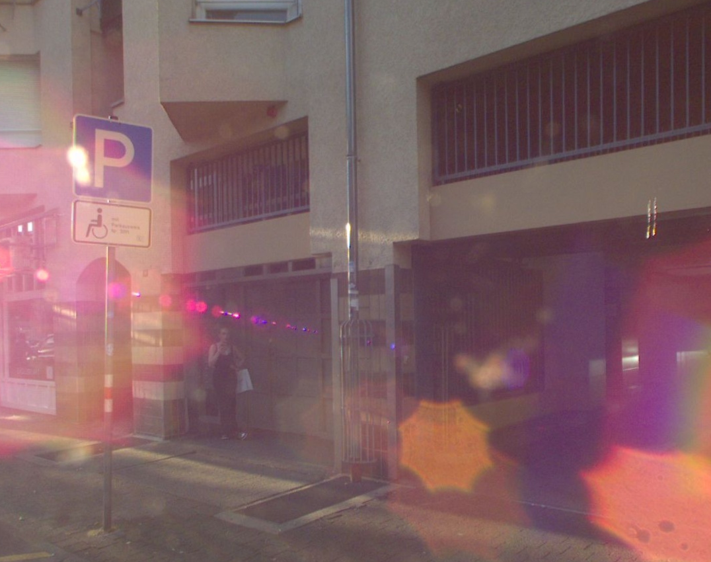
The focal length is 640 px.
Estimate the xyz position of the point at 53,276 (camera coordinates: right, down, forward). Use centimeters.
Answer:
(-522, -7, 1093)

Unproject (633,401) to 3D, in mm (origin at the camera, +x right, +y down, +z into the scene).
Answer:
(4709, 2039, 10930)

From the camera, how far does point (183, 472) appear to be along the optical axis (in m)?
6.77

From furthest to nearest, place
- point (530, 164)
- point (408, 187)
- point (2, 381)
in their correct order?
point (2, 381) > point (408, 187) > point (530, 164)

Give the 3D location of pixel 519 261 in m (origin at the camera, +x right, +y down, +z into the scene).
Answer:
(2.12, -0.23, 8.47)

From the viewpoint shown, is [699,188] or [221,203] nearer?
[699,188]

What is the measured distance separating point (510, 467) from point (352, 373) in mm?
1903

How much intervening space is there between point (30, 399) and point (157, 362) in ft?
16.3

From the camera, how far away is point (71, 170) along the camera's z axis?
4.47m

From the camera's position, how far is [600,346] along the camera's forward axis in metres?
11.6

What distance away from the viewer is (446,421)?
728cm

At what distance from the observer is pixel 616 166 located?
5.18 metres

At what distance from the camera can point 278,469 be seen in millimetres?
6921

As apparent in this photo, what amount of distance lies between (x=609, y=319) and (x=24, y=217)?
11121 millimetres

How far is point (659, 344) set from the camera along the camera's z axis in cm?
1333

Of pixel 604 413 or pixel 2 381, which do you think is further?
pixel 2 381

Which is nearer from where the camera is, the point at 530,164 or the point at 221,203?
the point at 530,164

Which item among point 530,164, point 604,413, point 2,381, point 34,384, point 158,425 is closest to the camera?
point 530,164

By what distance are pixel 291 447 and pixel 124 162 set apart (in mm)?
4231

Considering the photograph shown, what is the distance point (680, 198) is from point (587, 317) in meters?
5.33

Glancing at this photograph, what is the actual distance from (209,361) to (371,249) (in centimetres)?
342

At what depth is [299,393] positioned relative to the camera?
909 cm

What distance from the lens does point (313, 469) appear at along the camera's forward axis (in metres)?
6.75
